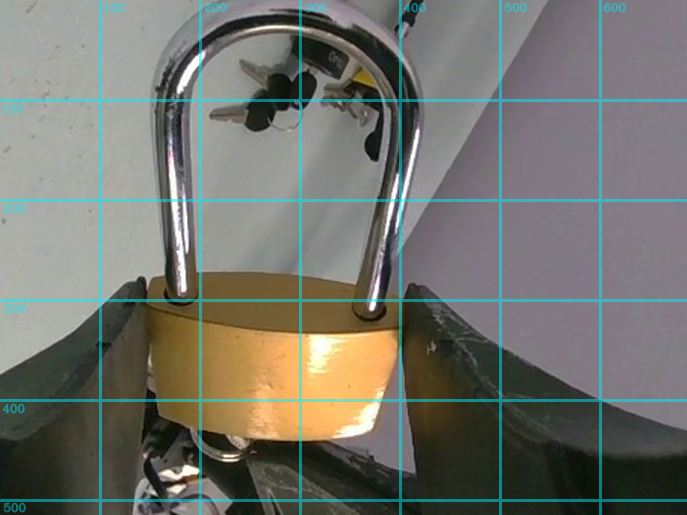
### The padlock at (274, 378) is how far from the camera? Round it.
13cm

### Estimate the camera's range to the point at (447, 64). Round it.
60cm

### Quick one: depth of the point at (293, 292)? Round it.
15cm

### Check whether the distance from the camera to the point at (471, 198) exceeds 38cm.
yes

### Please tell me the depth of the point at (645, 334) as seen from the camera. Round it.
74cm

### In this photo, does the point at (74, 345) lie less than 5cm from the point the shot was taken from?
no

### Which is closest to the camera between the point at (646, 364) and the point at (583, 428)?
the point at (583, 428)

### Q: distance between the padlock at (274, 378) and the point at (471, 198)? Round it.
70cm

